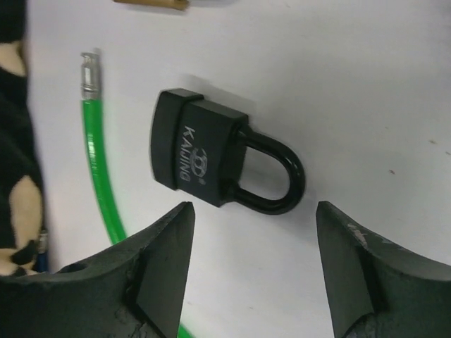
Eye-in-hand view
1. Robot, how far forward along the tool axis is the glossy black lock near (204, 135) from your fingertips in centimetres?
roughly 3.0 centimetres
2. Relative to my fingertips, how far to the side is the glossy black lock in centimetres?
left by 2.6 centimetres
